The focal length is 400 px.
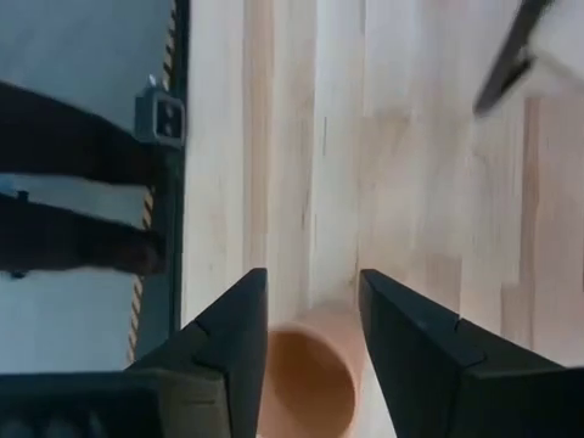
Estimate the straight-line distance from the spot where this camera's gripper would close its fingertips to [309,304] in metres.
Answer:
0.279

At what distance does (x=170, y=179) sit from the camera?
43.1 centimetres

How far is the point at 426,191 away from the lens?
0.348 metres

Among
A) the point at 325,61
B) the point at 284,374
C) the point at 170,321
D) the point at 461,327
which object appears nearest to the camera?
the point at 461,327

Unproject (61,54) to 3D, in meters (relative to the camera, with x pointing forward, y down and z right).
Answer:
(1.519, -0.644, -0.901)

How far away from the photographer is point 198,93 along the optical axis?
0.423m

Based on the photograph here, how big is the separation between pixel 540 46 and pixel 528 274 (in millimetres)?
196

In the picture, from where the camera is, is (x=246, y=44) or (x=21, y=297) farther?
(x=21, y=297)

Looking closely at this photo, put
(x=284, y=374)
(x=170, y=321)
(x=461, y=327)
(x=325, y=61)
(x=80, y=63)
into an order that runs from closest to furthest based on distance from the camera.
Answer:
(x=461, y=327)
(x=284, y=374)
(x=325, y=61)
(x=170, y=321)
(x=80, y=63)

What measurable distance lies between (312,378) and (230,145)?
23.9 centimetres

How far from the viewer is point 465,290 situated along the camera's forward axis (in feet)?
1.104

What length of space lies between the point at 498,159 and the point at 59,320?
5.837ft

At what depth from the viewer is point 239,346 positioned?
0.211 feet

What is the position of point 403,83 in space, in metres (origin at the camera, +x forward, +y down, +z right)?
(0.356, -0.122, 0.100)

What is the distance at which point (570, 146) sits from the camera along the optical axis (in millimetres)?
313

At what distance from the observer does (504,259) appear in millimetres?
327

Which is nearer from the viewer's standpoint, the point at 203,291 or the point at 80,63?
the point at 203,291

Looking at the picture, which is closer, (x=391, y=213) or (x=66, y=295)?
(x=391, y=213)

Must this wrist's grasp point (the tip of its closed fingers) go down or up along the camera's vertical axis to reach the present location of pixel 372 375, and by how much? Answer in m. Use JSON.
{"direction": "down", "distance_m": 0.125}

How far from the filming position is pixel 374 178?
1.189 ft

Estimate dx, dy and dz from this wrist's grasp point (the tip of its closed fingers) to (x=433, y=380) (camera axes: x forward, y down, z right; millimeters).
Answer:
(-41, 9, 16)

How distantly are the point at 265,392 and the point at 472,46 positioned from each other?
1.081 feet

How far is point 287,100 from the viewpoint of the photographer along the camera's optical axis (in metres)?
0.391

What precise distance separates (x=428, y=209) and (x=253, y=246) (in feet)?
0.560

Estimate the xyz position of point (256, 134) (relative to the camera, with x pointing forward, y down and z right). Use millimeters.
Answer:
(401, -86, -36)

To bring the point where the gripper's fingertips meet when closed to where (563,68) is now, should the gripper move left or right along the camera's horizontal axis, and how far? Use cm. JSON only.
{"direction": "right", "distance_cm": 12.3}

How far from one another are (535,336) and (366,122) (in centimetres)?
22.9
